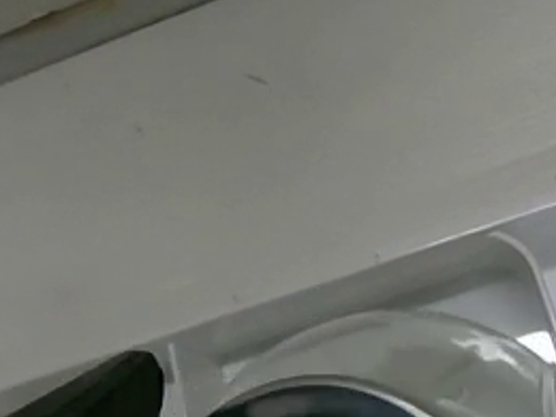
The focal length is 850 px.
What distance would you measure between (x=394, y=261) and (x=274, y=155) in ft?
0.25

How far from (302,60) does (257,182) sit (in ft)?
0.15

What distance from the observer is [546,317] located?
0.755 feet

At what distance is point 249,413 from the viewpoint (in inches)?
5.62

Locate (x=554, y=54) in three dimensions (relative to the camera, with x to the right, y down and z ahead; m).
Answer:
(0.088, -0.049, 0.262)

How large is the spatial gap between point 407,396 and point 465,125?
0.479 ft

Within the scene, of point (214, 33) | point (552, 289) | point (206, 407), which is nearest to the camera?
point (552, 289)

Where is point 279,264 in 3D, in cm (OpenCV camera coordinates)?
(0.1, 1.8, 27.1)

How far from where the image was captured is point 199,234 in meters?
0.28

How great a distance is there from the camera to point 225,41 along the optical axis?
0.30m

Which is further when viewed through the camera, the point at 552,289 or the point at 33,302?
the point at 33,302

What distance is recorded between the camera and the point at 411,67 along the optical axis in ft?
0.91

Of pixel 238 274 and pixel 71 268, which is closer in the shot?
pixel 238 274

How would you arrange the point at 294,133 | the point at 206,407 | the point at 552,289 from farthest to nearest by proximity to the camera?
1. the point at 294,133
2. the point at 206,407
3. the point at 552,289

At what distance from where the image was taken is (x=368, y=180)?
27.0cm

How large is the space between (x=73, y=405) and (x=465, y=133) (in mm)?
178

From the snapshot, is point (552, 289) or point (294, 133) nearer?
point (552, 289)

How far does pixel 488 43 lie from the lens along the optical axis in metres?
0.27

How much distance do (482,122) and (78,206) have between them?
0.464ft

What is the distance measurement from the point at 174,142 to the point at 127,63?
0.127 ft

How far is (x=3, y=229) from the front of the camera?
0.31 m

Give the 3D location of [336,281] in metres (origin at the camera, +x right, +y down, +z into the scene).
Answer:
(0.016, 0.020, 0.231)

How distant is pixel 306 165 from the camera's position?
27.9 cm
